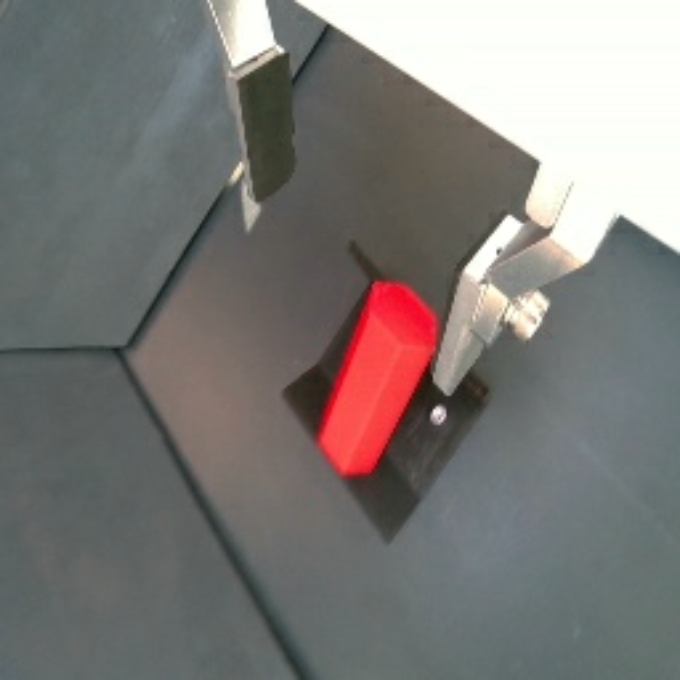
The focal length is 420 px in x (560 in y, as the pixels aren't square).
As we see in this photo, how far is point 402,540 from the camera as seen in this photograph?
32.3 centimetres

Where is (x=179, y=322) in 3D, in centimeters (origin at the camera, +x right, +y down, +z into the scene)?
(-15.6, -1.3, 42.1)

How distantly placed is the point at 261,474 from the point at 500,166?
0.922 feet

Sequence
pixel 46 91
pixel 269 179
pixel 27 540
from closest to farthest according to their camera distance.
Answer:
pixel 269 179, pixel 27 540, pixel 46 91

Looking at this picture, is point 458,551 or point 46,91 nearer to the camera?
point 458,551

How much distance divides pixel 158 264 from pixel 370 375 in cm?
26.6

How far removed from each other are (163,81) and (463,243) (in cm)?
29.0

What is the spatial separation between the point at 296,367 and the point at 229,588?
0.495ft

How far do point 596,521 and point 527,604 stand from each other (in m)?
0.064

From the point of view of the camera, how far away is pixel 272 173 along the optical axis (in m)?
0.158

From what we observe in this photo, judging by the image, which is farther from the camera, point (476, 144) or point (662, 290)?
point (476, 144)

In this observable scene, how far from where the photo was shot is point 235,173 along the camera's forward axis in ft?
1.367

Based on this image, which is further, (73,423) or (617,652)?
(73,423)

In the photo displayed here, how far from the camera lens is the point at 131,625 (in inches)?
12.60

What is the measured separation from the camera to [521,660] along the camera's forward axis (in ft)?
0.938

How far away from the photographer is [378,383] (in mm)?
257

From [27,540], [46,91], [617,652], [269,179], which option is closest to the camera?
[269,179]

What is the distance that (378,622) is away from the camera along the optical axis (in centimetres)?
32.1

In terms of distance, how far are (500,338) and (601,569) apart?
5.29 inches

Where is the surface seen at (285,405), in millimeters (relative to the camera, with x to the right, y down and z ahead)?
(-42, 44, 370)

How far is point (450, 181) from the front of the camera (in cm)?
34.4

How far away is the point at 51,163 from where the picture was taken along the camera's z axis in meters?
0.376

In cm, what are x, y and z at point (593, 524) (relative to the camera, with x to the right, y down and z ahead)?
(17.9, 9.5, 28.1)
